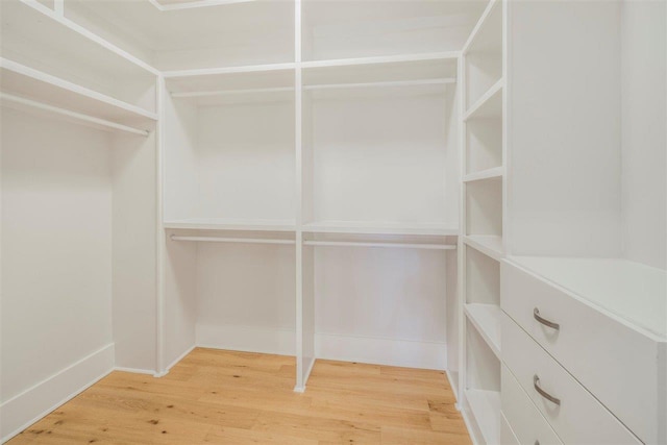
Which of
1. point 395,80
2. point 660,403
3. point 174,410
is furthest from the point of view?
point 395,80

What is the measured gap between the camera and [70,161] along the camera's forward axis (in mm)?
1688

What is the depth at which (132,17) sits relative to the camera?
1843 millimetres

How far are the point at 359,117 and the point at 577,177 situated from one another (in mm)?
1364

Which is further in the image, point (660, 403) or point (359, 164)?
point (359, 164)

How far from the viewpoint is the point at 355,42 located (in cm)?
203

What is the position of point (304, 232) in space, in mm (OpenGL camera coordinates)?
(-181, -66, -1848)

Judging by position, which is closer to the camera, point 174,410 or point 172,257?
point 174,410

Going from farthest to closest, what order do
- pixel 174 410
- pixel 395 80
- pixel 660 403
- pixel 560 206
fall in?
pixel 395 80 → pixel 174 410 → pixel 560 206 → pixel 660 403

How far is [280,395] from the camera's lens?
5.66ft

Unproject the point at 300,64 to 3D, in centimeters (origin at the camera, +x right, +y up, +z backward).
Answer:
(-19, 92, -169)

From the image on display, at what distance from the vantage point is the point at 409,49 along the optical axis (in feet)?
6.46

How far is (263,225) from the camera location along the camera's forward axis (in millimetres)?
1794

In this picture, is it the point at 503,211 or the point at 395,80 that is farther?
the point at 395,80

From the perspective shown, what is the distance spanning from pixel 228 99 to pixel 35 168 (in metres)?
1.18

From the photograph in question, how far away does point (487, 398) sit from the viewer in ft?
5.02

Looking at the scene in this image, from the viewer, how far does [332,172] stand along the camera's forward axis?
211cm

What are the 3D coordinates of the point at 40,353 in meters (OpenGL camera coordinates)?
(-1.57, -0.70, -1.56)

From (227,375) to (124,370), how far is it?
2.32ft

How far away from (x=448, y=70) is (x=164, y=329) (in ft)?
8.06

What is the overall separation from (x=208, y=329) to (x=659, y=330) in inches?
96.4

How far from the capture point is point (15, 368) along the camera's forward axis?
1.45m

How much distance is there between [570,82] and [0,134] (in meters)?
2.42
